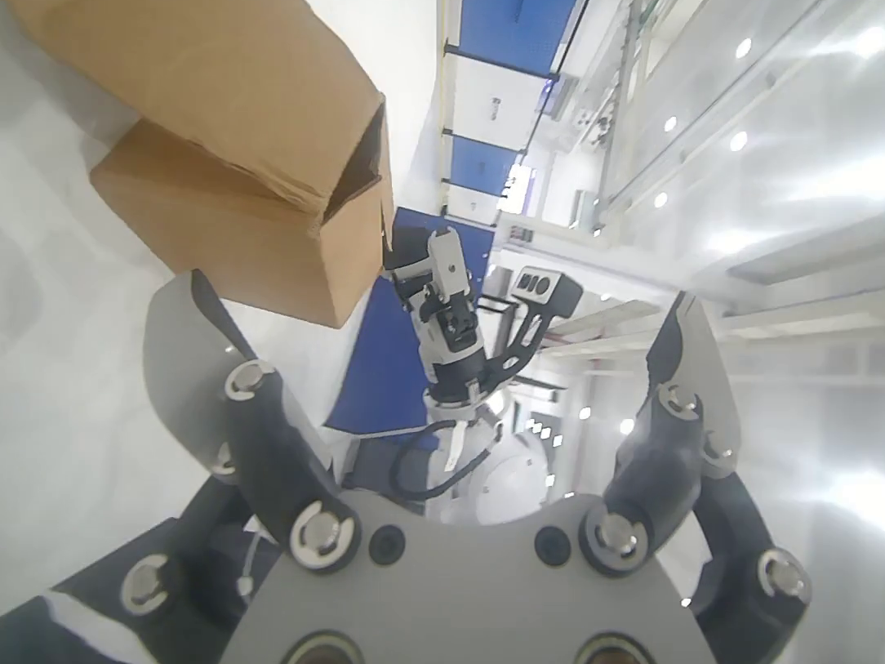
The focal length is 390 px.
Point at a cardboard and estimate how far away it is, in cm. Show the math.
Position in the image: (317, 159)
Opposite edges: (93, 182), (305, 4)
Span in pixels = √((305 - 93)² + (182 - 4)²) = 277 px
Actual span ≈ 9.4 cm
Depth = focal length · actual span / span in pixels = 390 · 9.4 / 277 = 13.2 cm
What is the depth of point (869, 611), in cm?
314.8
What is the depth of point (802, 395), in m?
4.386
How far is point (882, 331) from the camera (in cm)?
369.0
